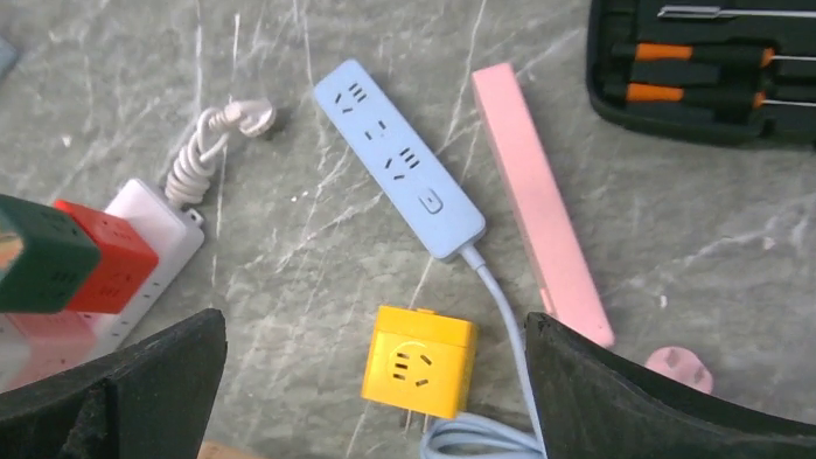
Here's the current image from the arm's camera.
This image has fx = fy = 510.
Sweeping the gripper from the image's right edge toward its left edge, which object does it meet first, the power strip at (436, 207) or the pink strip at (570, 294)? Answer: the pink strip
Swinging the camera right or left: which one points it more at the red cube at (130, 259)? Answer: left
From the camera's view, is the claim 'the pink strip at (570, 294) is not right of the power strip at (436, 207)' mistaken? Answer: yes
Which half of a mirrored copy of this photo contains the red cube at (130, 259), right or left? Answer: right
